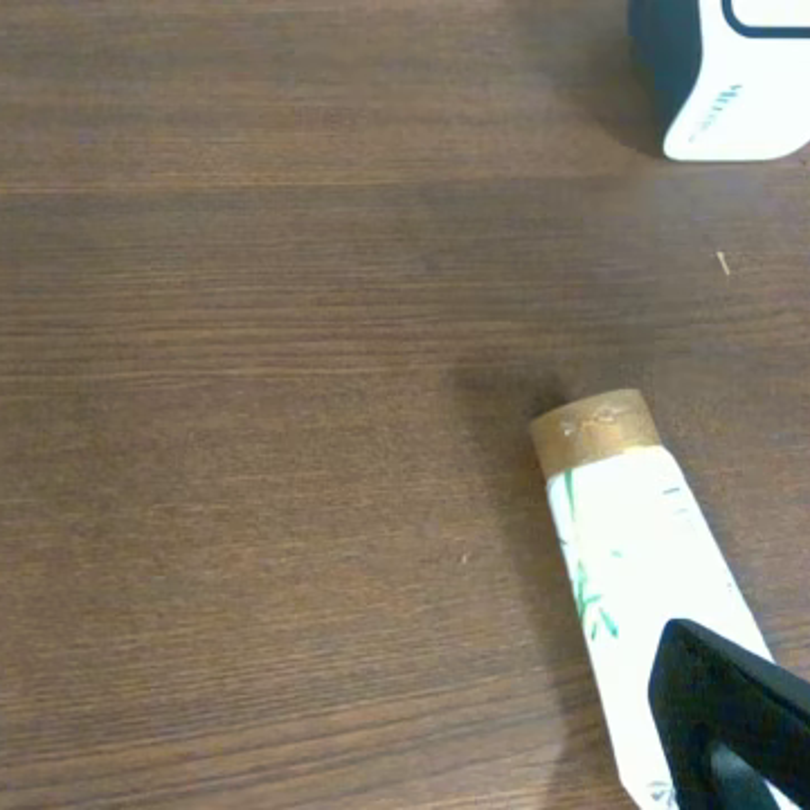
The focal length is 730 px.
how far r the fingers from the white tube
Answer:
About 223 mm straight-line.
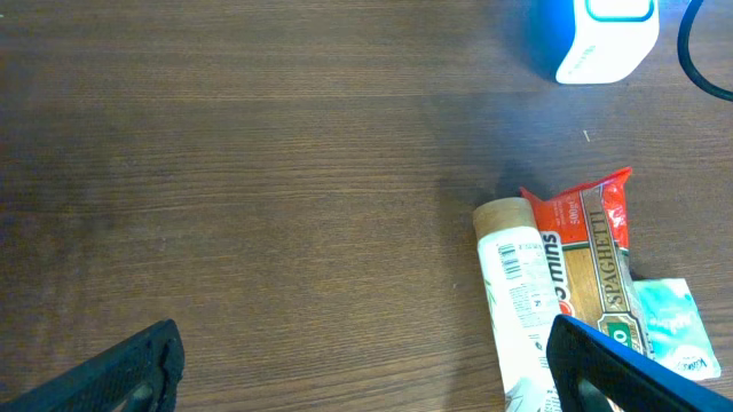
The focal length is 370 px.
how far r the fingers from the white tube
Answer:
About 216 mm straight-line.
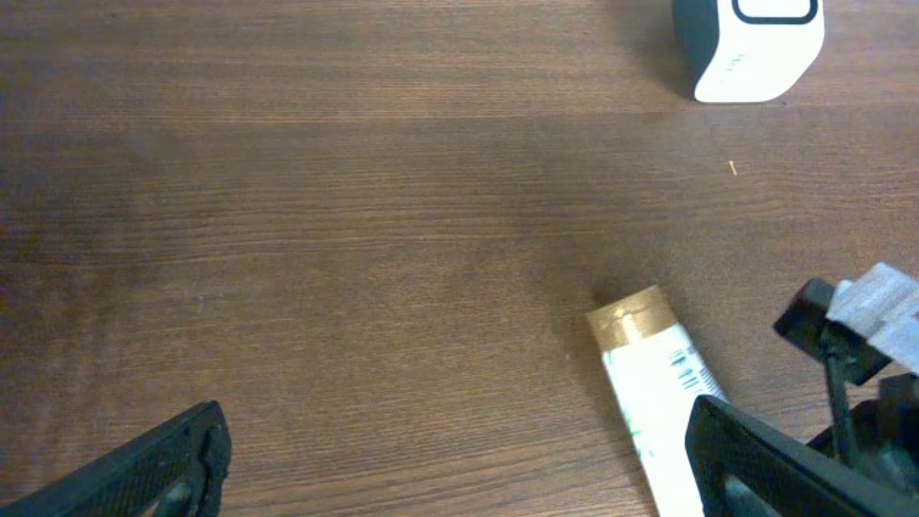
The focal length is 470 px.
how far r the fingers from the white tube
Answer:
About 214 mm straight-line.
